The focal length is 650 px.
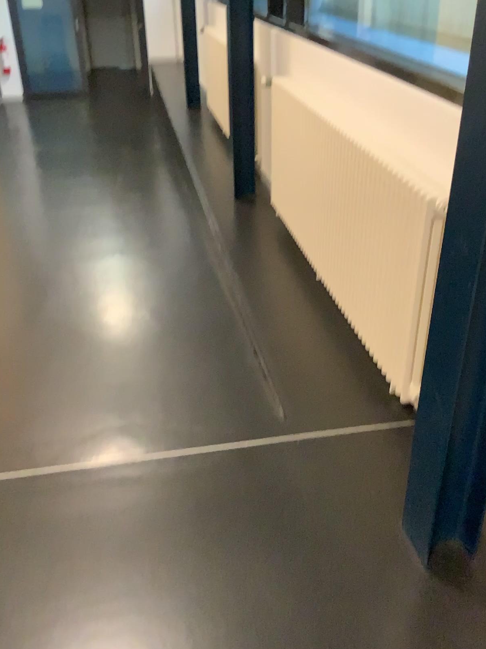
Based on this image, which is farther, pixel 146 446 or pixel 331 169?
pixel 331 169

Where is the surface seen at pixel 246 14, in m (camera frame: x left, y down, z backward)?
(-0.02, -1.92, -4.04)

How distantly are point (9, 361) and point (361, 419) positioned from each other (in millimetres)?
1604

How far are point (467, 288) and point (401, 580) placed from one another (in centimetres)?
85

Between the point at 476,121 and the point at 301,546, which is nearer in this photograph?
the point at 476,121

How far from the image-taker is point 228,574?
70.2 inches

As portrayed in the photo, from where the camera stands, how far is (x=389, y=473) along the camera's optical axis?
84.1 inches

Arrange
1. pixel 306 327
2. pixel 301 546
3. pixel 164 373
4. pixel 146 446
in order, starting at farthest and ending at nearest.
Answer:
pixel 306 327 → pixel 164 373 → pixel 146 446 → pixel 301 546

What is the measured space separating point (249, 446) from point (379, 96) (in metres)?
1.41

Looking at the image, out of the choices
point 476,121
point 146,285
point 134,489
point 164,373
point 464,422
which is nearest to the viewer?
point 476,121

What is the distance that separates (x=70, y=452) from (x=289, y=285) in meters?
1.54

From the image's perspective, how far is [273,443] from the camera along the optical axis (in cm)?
229

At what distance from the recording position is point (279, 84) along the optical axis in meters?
3.79

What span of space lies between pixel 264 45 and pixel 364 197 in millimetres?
2141

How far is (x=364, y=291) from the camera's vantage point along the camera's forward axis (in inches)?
98.1

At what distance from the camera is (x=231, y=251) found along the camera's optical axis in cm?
385

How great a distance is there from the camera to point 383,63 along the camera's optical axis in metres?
2.42

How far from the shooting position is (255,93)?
418cm

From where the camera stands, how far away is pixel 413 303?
2015mm

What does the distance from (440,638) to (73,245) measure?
355cm

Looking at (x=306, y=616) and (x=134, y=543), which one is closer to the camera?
(x=306, y=616)

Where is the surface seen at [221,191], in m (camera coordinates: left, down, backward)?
(0.15, -0.96, -4.69)

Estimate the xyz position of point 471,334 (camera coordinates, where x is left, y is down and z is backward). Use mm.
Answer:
(-526, 22, -1475)
